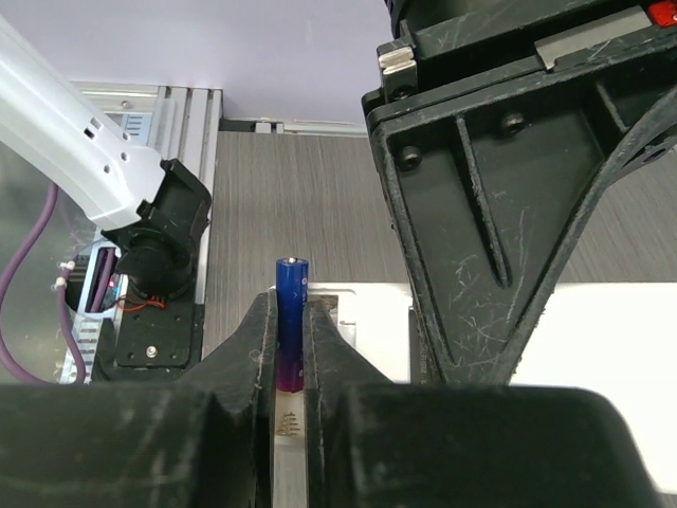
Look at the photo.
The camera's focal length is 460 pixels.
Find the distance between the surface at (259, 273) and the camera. 50.7 cm.
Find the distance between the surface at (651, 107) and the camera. 12.2 cm.
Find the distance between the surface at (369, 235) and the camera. 56.0 cm.
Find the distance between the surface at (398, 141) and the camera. 13.1 cm.
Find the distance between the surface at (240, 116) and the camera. 69.8 cm.
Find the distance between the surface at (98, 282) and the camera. 46.9 cm.
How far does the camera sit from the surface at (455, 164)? 13.6 cm.
